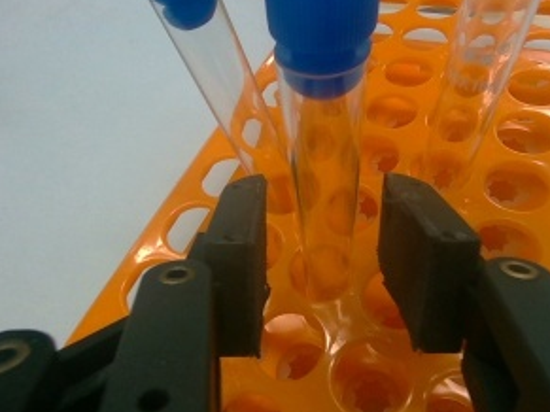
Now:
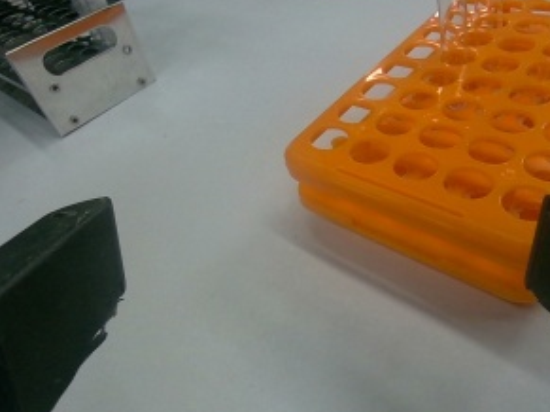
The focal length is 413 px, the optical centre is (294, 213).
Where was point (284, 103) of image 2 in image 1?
[72, 217]
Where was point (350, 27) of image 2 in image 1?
[169, 58]
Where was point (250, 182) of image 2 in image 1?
hidden
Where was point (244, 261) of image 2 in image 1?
out of view
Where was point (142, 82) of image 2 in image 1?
out of view
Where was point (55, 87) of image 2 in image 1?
out of view
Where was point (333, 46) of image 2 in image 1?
[146, 95]
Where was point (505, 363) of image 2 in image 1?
out of view
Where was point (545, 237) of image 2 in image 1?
on the gripper
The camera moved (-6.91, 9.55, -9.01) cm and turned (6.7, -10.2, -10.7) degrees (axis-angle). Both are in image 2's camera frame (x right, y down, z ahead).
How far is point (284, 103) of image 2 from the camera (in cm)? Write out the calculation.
In image 1: (72, 217)
Lens distortion: small
Without the rotation = (72, 217) rotated by (-6.7, 10.2, 10.7) degrees = (157, 231)
Parallax in y = 231 - 103 = 128 px
Pixels from centre = 231 - 213 = 18 px
Depth = (focal length × move down - pixels from centre × move ahead) / parallax = (413 × 9.55 - 18 × (-9.01)) / 128 = (3944.15 - (-162.18)) / 128 = 4106.33 / 128 = 32.1 cm
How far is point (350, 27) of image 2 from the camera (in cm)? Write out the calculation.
In image 1: (169, 58)
Lens distortion: small
Without the rotation = (169, 58) rotated by (-6.7, 10.2, 10.7) degrees = (273, 102)
Parallax in x = 273 - 350 = -77 px
Pixels from centre = 273 - 294 = -21 px
Depth = (focal length × move right - pixels from centre × move ahead) / parallax = (413 × (-6.91) - (-21) × (-9.01)) / (-77) = (-2853.83 - 189.21) / (-77) = -3043.04 / (-77) = 39.5 cm
